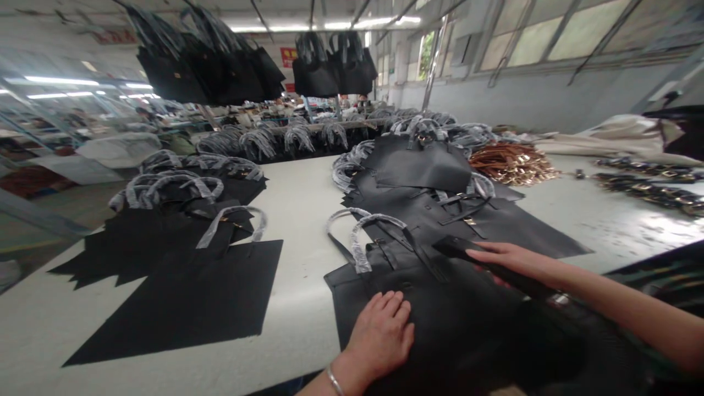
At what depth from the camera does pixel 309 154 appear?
4.498 ft

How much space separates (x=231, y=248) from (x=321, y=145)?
1.355 meters

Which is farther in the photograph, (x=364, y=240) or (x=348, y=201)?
(x=348, y=201)

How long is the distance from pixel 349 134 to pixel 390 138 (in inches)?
46.23

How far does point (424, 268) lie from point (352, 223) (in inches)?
10.52

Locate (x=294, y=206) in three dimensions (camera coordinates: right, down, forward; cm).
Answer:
(-24.2, 3.2, 70.2)

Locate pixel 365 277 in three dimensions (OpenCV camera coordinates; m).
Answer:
(0.027, 0.239, 0.402)

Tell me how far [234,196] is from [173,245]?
1.020 ft

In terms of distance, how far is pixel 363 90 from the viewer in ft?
5.528

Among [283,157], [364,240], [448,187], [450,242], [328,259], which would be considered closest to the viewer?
[450,242]

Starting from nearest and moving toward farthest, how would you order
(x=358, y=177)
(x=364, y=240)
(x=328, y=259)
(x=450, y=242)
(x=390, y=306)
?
(x=390, y=306), (x=450, y=242), (x=328, y=259), (x=364, y=240), (x=358, y=177)

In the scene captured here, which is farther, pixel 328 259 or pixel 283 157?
pixel 283 157

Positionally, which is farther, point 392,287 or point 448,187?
point 448,187

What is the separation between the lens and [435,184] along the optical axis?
0.638 meters

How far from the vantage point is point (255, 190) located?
2.701 feet

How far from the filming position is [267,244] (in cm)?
52.9

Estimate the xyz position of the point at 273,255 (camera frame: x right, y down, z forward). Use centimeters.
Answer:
(-22.7, 20.7, 49.0)

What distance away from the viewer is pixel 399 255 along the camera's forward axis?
0.450 meters

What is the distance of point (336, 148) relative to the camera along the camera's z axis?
152.6 cm

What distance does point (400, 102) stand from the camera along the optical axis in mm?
6081

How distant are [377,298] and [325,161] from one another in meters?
1.227

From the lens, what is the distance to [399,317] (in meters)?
0.304

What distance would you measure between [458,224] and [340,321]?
1.493 ft
